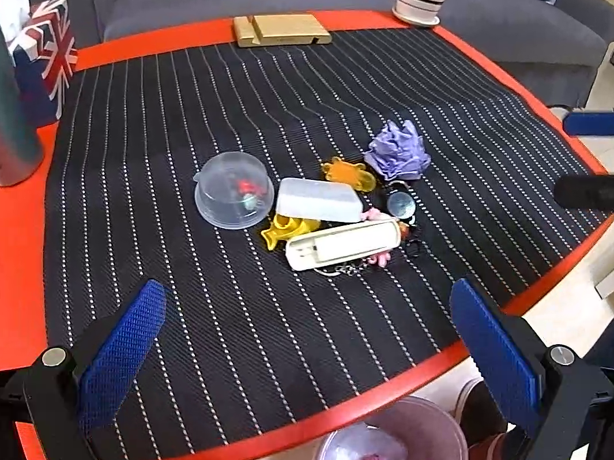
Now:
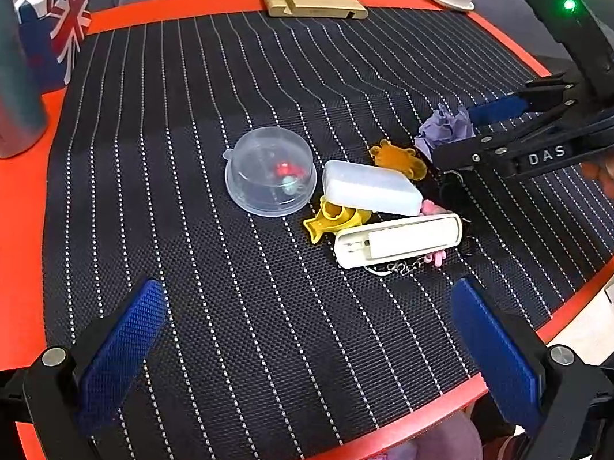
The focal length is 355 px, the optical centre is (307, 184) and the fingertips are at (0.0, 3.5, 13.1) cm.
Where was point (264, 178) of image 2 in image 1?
[229, 196]
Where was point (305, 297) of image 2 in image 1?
[263, 297]
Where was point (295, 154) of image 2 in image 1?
[255, 175]
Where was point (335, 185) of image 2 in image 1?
[285, 199]
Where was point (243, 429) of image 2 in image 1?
[211, 412]
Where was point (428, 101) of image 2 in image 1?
[382, 118]
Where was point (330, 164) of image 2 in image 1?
[283, 181]
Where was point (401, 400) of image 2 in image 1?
[348, 384]
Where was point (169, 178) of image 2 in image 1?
[149, 200]
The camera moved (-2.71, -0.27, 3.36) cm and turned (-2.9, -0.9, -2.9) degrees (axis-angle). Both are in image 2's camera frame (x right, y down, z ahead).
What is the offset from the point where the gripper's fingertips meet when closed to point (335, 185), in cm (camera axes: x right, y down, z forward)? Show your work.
In image 1: (285, 199)
Lens distortion: small
Without the rotation = (285, 199) rotated by (2.9, 0.9, 2.9) degrees = (290, 180)
Parallax in x = 290 - 335 = -45 px
Pixels from centre = 290 - 307 = -17 px
Depth = (focal length × move right - pixels from centre × move ahead) / parallax = (355 × (-2.71) - (-17) × 3.36) / (-45) = (-962.05 - (-57.12)) / (-45) = -904.93 / (-45) = 20.1 cm
Right of the camera = (x - centre x) × depth / focal length = (335 - 307) × 20.1 / 355 = 1.6 cm
Down from the camera = (y - centre y) × depth / focal length = (185 - 184) × 20.1 / 355 = 0.1 cm
From the fingertips = (right, down, depth) - fingertips = (1.6, 0.1, 20.1) - (0.0, 3.5, 13.1) = (1.6, -3.4, 7.0) cm
Would the fingertips close on that exact spot? no
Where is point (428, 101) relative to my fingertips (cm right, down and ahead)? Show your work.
In image 1: (382, 118)
Lens distortion: too large to triangulate
Estimated depth ≈ 30.7 cm
Right of the camera ≈ 11.1 cm
Down from the camera ≈ -7.6 cm
From the fingertips = (right, down, depth) - fingertips = (11.1, -7.6, 30.7) - (0.0, 3.5, 13.1) = (11.1, -11.1, 17.6) cm
Would the fingertips close on that exact spot? no
